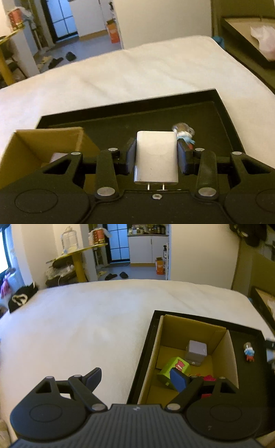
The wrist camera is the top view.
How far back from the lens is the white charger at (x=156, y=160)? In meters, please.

0.118

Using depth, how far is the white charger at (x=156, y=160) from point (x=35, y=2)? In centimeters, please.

359.8

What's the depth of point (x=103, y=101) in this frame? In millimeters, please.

442

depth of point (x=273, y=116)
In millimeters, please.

269

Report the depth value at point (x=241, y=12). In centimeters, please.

59.4

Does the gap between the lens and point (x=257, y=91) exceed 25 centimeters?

yep

